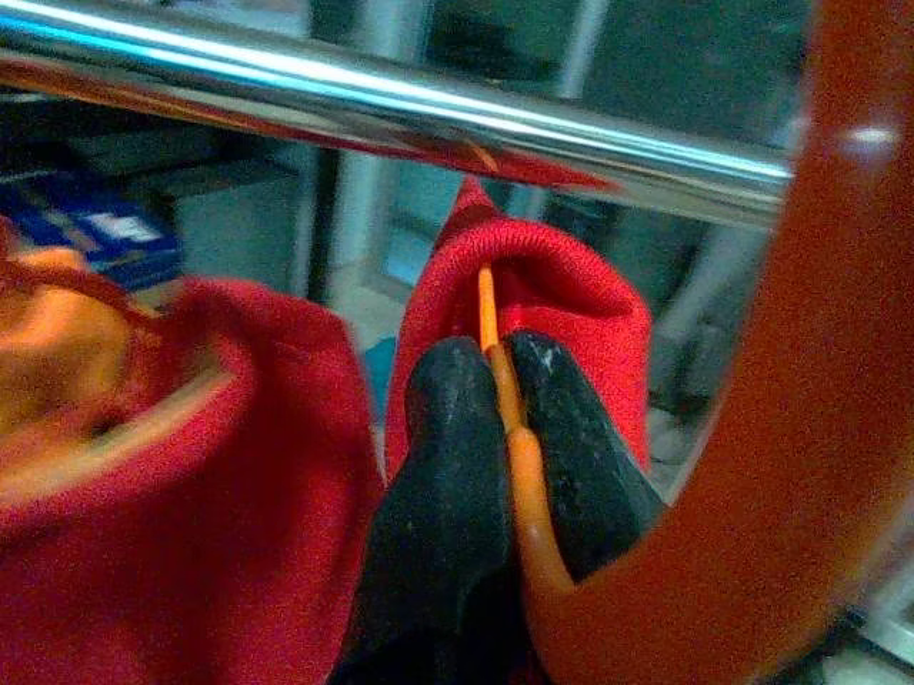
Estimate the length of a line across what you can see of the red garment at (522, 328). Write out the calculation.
Actual size ≈ 5.2 cm
Opposite edges: (401, 327), (648, 330)
Size in the image = √((648 - 401)² + (330 - 327)²) = 247 px
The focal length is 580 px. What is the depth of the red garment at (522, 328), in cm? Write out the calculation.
Depth = focal length × actual size / size in the image = 580 × 5.2 / 247 = 12.2 cm
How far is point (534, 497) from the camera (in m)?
0.061
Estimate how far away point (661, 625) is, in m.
0.053
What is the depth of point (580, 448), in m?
0.063
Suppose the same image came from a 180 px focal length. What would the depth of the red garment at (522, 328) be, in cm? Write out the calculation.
Depth = focal length × actual size / size in the image = 180 × 5.2 / 247 = 3.8 cm
